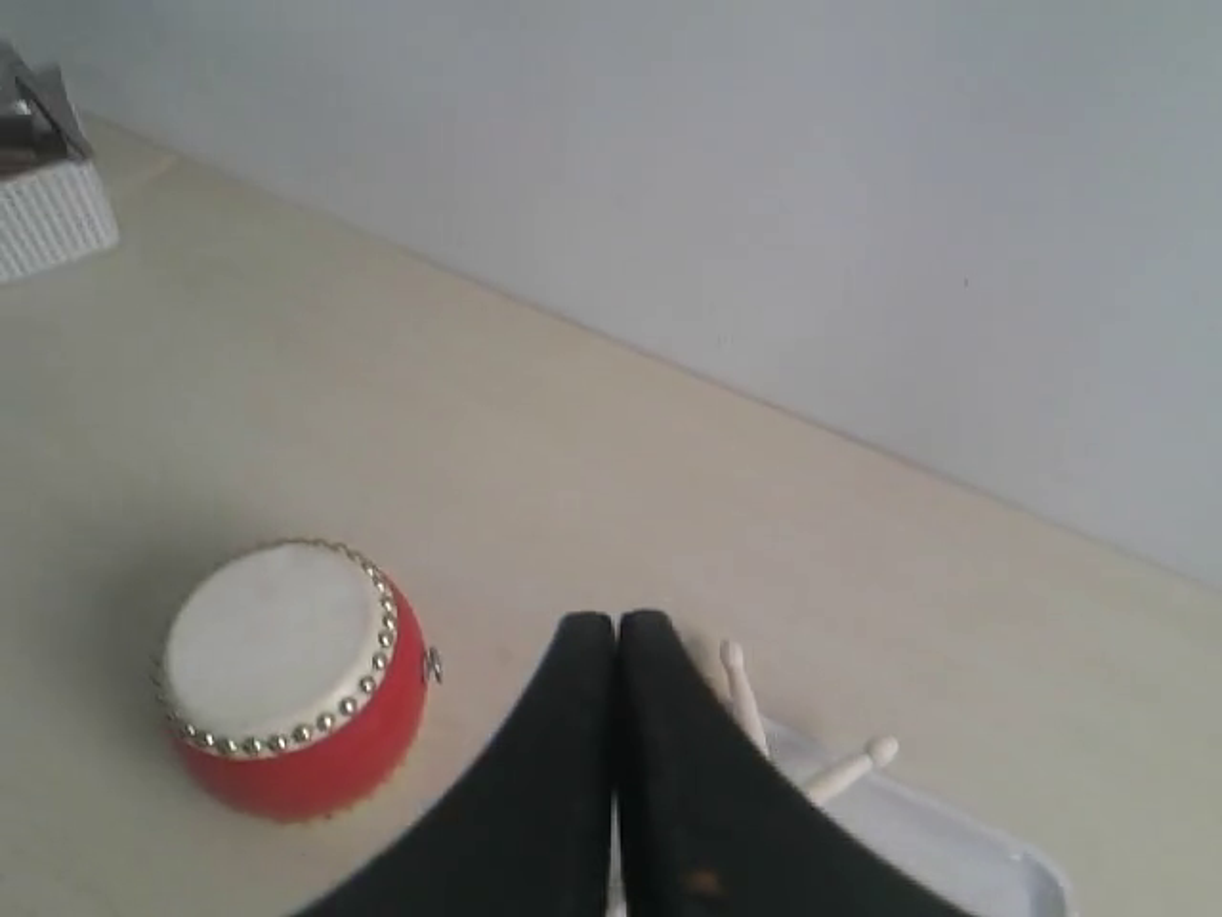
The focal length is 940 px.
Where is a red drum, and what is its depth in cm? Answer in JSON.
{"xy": [298, 667], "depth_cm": 46.7}
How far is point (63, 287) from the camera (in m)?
0.82
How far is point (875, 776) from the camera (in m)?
0.53
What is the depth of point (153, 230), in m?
0.87
